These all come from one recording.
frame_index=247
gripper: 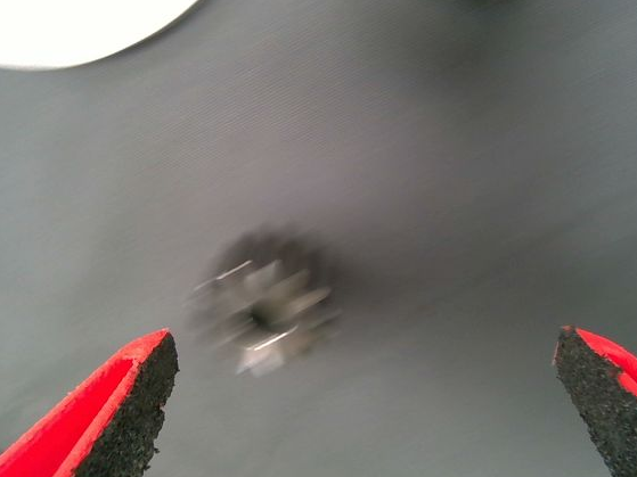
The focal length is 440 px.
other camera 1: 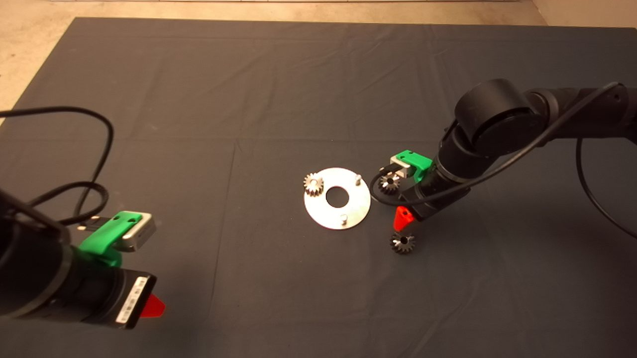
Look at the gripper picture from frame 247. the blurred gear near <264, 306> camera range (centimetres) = 13.4
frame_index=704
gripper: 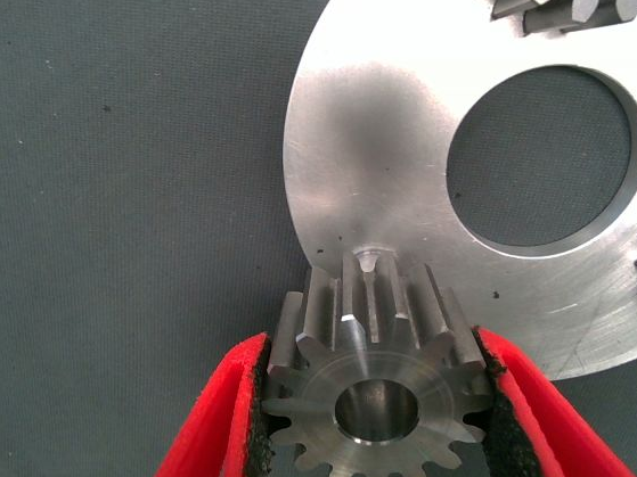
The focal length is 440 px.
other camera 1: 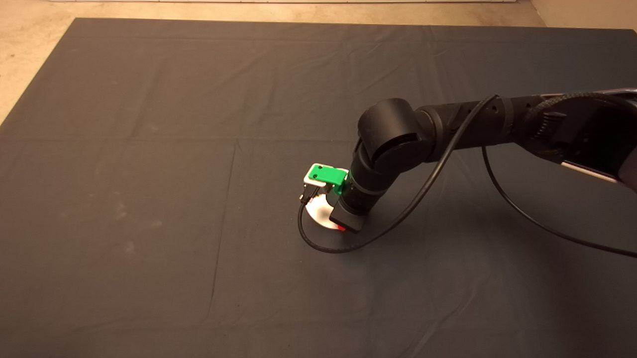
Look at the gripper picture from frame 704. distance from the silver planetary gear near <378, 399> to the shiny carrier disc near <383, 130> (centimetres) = 6.5
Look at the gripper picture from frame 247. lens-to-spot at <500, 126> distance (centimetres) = 12.1
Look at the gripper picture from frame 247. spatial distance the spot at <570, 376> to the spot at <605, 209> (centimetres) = 6.2
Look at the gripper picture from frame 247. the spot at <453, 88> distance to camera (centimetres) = 11.8
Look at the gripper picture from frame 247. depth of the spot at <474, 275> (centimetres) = 14.7
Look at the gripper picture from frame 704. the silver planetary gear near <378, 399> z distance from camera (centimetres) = 8.6
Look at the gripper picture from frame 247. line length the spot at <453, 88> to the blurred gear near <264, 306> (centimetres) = 8.3
